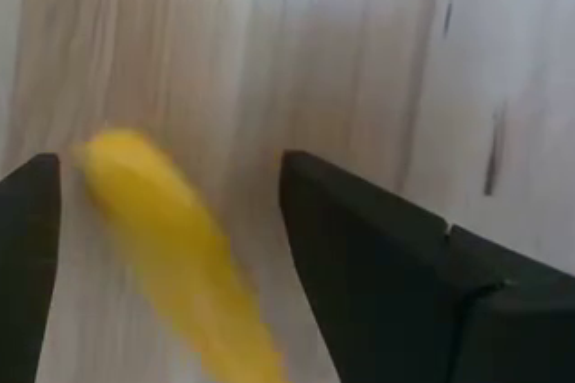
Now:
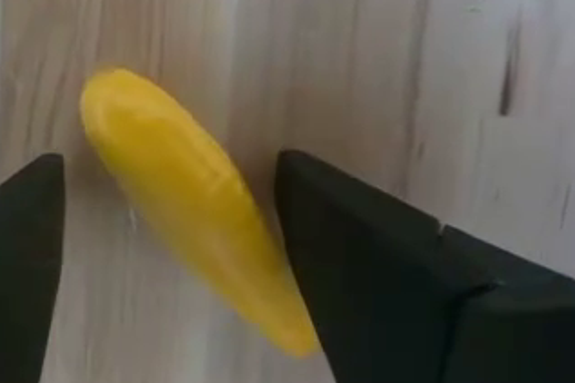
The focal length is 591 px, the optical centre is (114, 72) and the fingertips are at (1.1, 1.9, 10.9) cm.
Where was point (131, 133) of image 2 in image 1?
[128, 189]
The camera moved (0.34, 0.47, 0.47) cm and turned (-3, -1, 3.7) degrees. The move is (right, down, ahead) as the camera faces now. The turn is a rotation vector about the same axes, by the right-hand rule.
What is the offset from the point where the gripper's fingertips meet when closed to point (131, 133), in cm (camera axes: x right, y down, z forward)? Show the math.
Match in image 1: (128, 189)
Lens distortion: small
Without the rotation = (128, 189) rotated by (3, 1, -3.7) degrees = (145, 156)
Disparity in y = 156 - 133 = 23 px
Pixels from centre = 156 - 72 = 84 px
Depth = (focal length · move down - pixels from centre · move ahead) / disparity = (591 · 0.47 - 84 · 0.47) / 23 = (277.77 - 39.48) / 23 = 238.29 / 23 = 10.4 cm
Right of the camera = (x - centre x) · depth / focal length = (131 - 114) · 10.4 / 591 = 0.3 cm
Down from the camera = (y - centre y) · depth / focal length = (133 - 72) · 10.4 / 591 = 1.1 cm
From the fingertips = (right, down, depth) - fingertips = (0.3, 1.1, 10.4) - (1.1, 1.9, 10.9) = (-0.8, -0.8, -0.5) cm
Would the fingertips close on that exact spot? yes
